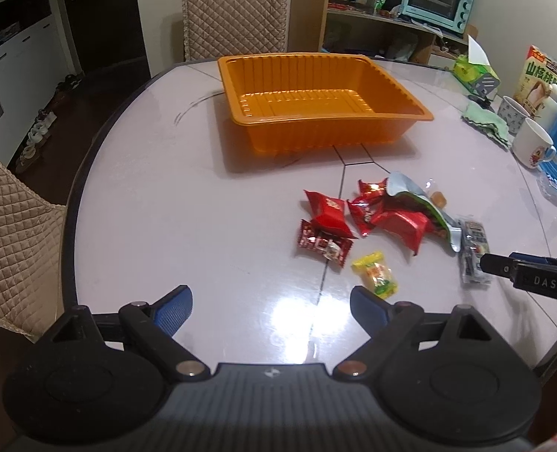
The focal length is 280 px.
viewer distance to the yellow candy at (377, 275): 0.24 metres
farthest of the spot at pixel (141, 347) and the dark snack packet at (473, 254): The dark snack packet at (473, 254)
viewer distance to the silver-green pouch at (416, 199): 0.25 metres
the spot at pixel (141, 347) / the yellow candy at (377, 275) distance: 0.22 metres
less depth (the spot at pixel (301, 225) vs the spot at pixel (411, 10)): The spot at pixel (301, 225)
real distance the empty orange tray at (334, 115) to the dark snack packet at (473, 254): 0.22 metres
